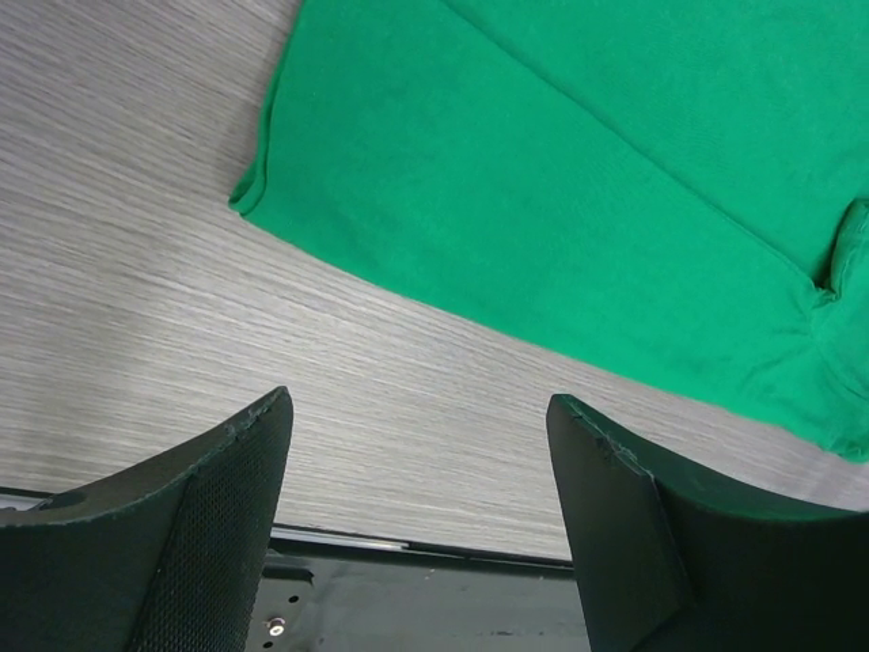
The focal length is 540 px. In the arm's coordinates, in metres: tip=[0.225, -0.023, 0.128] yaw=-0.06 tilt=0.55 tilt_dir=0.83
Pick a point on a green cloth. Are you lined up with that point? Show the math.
Green cloth: at (622, 184)
Going straight down, the gripper lands at: (336, 266)
Error right in the image ~ 0.156 m
Error up in the image ~ 0.027 m
Image right, in the arm's axes = (cos(yaw), sin(yaw)) = (cos(-0.06), sin(-0.06)) = (0.998, -0.060)
Image up, in the arm's axes = (-sin(yaw), cos(yaw)) = (0.060, 0.998)
Move = error right * image right + error up * image up = 0.156 * (0.998, -0.060) + 0.027 * (0.060, 0.998) = (0.157, 0.018) m
Goal = tip + move = (0.225, -0.023) + (0.157, 0.018) = (0.382, -0.005) m
Length of the move = sqrt(0.157**2 + 0.018**2) = 0.158 m
Lined up (within 0.02 m)? 0.158 >= 0.02, so no
